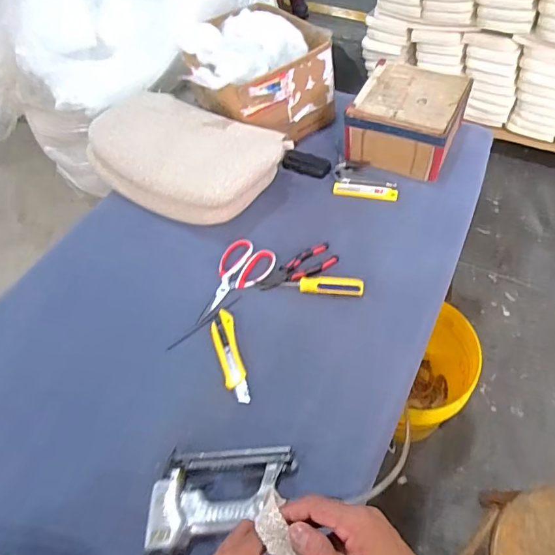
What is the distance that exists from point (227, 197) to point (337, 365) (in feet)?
1.203

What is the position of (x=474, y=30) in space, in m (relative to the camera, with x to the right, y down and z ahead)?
(0.784, -0.984, 1.703)

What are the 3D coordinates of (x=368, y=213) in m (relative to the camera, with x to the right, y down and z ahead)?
(0.191, -0.134, 0.922)

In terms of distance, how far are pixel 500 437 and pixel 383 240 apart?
0.889 m

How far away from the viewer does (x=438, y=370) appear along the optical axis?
1.374 m

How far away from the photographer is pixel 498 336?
4.973 feet

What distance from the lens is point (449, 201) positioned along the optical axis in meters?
0.903

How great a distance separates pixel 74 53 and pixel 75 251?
0.734 m

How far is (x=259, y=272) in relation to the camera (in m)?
0.864

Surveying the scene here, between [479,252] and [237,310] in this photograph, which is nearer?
[237,310]

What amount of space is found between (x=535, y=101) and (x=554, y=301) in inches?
34.12

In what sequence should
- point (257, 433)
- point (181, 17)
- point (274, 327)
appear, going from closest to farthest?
1. point (257, 433)
2. point (274, 327)
3. point (181, 17)

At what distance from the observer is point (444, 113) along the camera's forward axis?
879 mm

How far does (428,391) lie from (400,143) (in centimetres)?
79.9

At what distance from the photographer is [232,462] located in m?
0.674

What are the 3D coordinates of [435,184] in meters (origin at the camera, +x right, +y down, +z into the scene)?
(0.339, -0.200, 0.936)

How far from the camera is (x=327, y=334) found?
77.8 cm

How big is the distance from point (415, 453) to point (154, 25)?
146.5 cm

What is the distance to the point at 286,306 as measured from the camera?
2.674 feet

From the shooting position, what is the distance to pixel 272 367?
29.59 inches

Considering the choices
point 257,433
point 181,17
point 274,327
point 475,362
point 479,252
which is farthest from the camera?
point 479,252

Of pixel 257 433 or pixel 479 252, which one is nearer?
pixel 257 433

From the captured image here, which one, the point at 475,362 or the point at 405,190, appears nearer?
the point at 405,190
